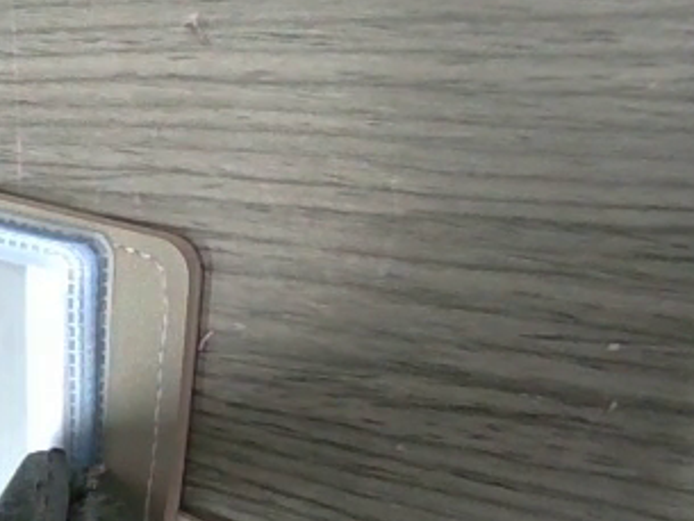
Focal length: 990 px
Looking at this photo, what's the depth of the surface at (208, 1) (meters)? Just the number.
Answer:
0.122
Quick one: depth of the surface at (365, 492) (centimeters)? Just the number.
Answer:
12.8
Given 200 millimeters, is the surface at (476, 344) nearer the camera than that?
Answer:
yes
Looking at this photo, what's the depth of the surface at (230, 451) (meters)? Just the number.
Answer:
0.136
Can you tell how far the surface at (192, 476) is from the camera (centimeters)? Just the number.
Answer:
14.0
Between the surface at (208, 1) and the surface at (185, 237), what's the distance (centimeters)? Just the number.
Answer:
3.0
